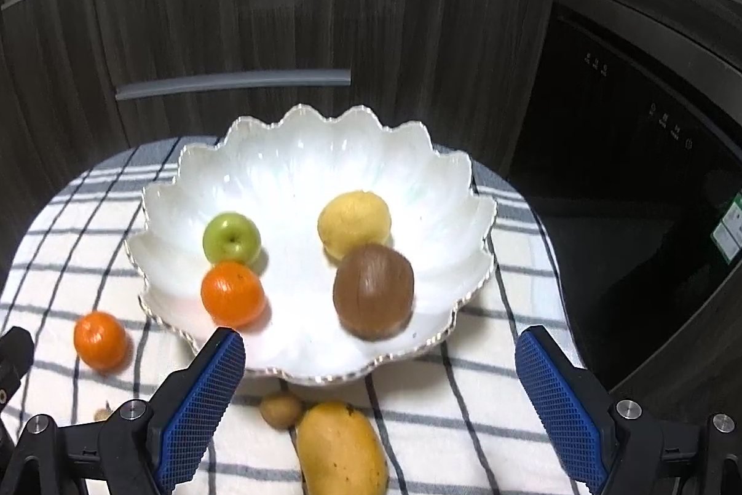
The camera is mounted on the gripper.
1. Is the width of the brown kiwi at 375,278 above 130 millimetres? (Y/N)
N
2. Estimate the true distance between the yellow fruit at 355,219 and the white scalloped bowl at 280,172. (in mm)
131 millimetres
